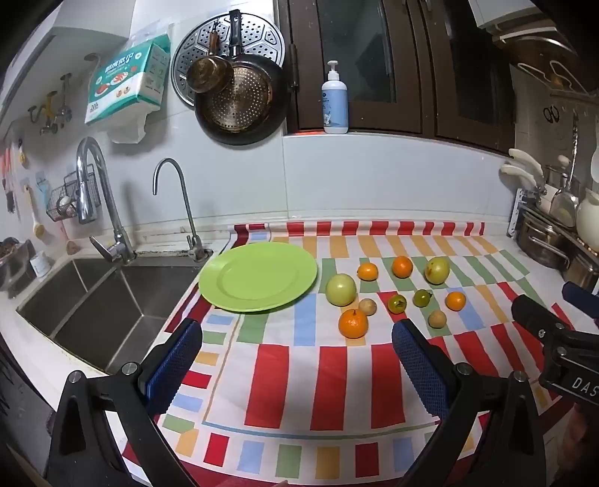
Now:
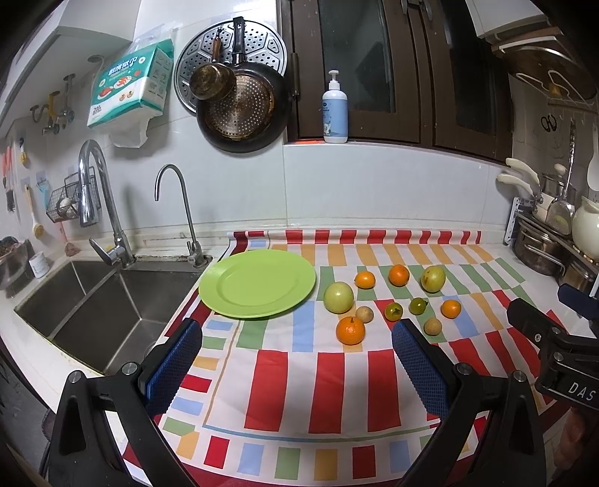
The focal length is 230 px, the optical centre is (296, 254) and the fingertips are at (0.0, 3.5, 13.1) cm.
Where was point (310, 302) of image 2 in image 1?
[312, 295]
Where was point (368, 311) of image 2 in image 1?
[371, 303]
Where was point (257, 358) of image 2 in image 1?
[257, 353]
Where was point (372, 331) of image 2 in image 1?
[375, 324]
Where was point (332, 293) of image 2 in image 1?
[334, 286]
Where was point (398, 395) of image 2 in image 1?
[402, 390]
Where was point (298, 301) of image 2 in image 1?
[300, 294]
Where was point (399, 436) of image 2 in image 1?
[403, 433]
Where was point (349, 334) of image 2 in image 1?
[352, 327]
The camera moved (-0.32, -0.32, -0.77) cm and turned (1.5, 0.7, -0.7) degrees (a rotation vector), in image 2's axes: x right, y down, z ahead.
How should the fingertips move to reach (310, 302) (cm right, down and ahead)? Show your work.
Match in image 1: (312, 295)
Lens distortion: small
With the camera's turn undone = (312, 295) rotated by (-1.5, -0.7, 0.7) degrees = (309, 301)
Disparity in x = 309 - 310 = -1 px, too small to triangulate
Depth by eye ≈ 38.5 cm
Right of the camera ≈ 2.4 cm
Down from the camera ≈ 8.2 cm
From the fingertips = (right, down, depth) - fingertips = (2.4, 8.2, 38.5) - (0.0, 3.5, 13.1) = (2.4, 4.7, 25.4) cm
Between the fingers? no
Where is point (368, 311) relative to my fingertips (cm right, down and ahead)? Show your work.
Match in image 1: (371, 303)
Lens distortion: small
With the camera's turn undone = (371, 303) rotated by (-1.5, -0.7, 0.7) degrees = (368, 310)
Disparity in y = 310 - 311 = -1 px, too small to triangulate
Depth by eye ≈ 32.6 cm
Right of the camera ≈ 10.8 cm
Down from the camera ≈ 8.5 cm
From the fingertips = (right, down, depth) - fingertips = (10.8, 8.5, 32.6) - (0.0, 3.5, 13.1) = (10.8, 5.0, 19.5) cm
Between the fingers? no
